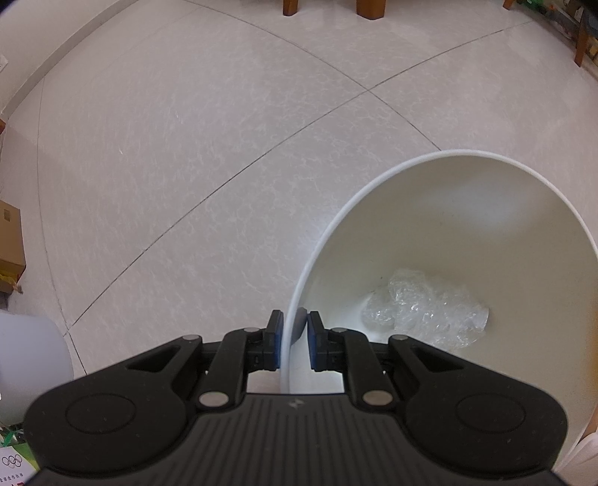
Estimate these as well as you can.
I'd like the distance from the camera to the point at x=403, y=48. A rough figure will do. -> 49 cm
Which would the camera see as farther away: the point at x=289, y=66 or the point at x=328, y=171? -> the point at x=289, y=66
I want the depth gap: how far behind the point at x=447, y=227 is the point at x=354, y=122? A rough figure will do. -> 26 cm
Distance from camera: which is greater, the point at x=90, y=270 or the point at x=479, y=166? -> the point at x=90, y=270
